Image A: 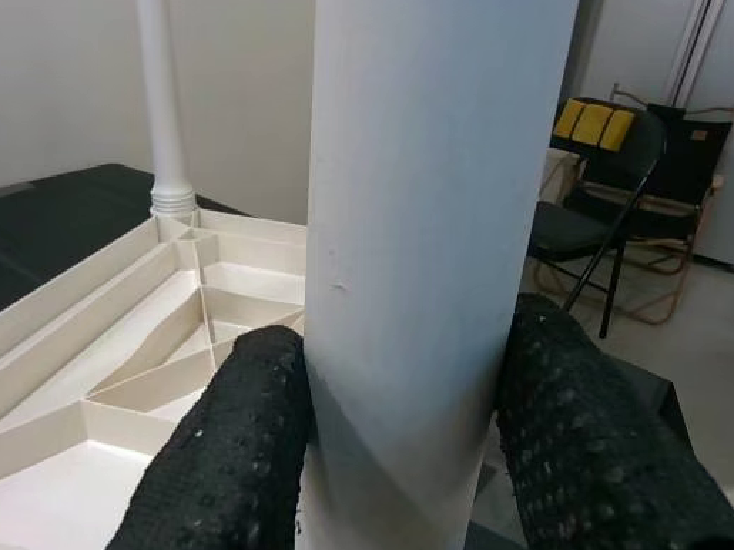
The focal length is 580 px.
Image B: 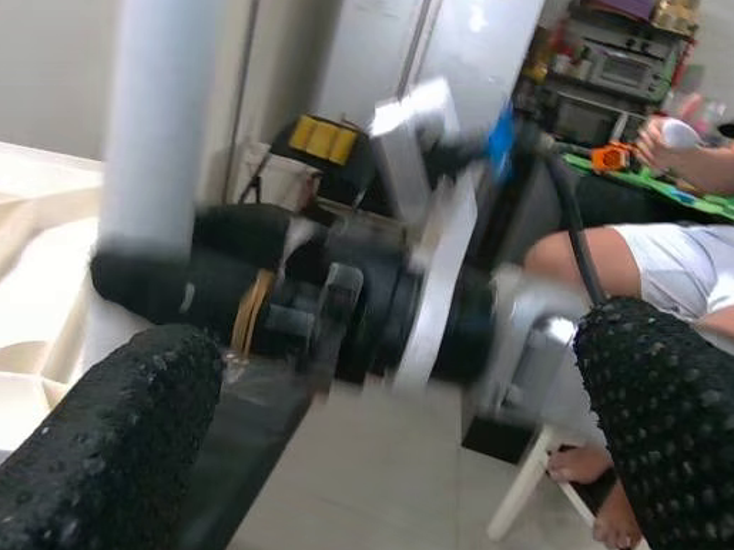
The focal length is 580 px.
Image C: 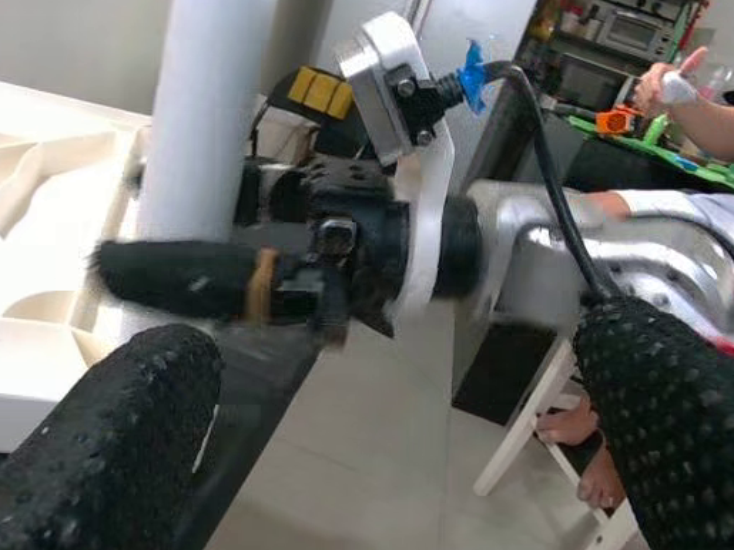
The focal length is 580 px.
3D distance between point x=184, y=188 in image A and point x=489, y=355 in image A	64.6 centimeters
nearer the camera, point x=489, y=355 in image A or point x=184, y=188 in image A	point x=489, y=355 in image A
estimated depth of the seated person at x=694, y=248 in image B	104.0 centimeters
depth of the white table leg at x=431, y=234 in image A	7.4 centimeters
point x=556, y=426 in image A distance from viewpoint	7.1 centimeters
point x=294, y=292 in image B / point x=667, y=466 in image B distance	15.0 centimeters
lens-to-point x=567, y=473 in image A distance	6.7 centimeters
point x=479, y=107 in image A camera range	6.9 centimeters
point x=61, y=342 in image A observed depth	45.6 centimeters
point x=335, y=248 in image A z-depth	7.8 centimeters
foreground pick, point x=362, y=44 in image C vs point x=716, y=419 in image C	point x=716, y=419 in image C
